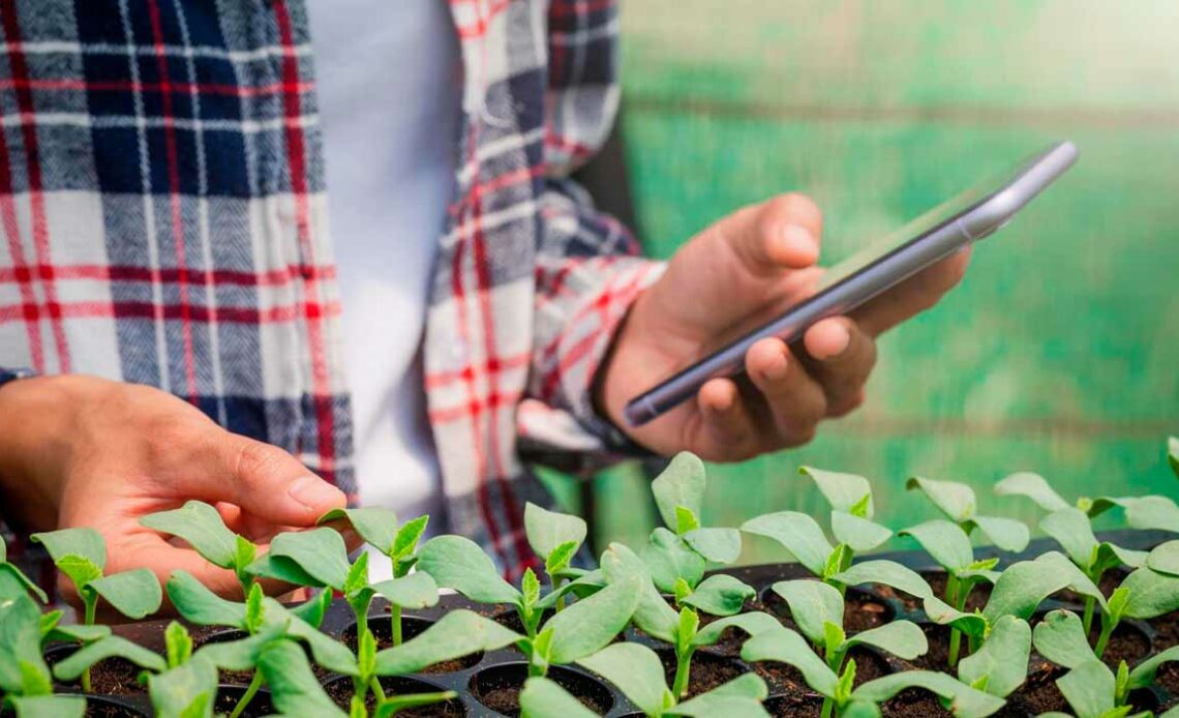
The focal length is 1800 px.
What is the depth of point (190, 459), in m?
0.423
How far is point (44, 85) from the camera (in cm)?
59.5
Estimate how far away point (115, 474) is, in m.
0.441
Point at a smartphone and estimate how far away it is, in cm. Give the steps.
Position in the image: (875, 272)
Edge pixels: (628, 417), (1072, 152)
Size in the image = sqrt((1072 - 628)^2 + (417 - 152)^2) = 517 px
True size: about 14.5 cm
Distance from the camera = focal length * true size / size in the image = 1800 * 14.5 / 517 = 50.5 cm
